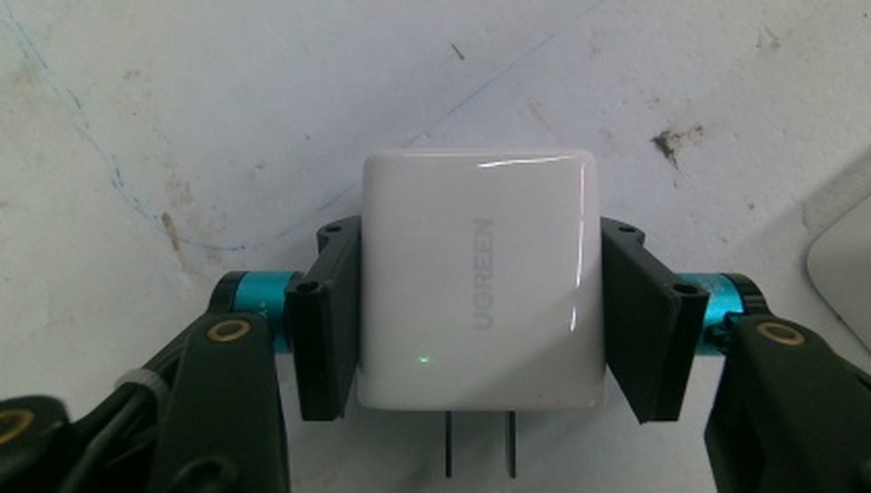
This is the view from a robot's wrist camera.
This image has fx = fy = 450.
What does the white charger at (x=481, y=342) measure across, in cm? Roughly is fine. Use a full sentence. From the image, the width of the white charger at (x=481, y=342) is estimated at 4 cm.
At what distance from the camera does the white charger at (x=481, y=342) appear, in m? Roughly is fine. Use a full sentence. The z-distance from the camera to the white charger at (x=481, y=342) is 0.08 m.
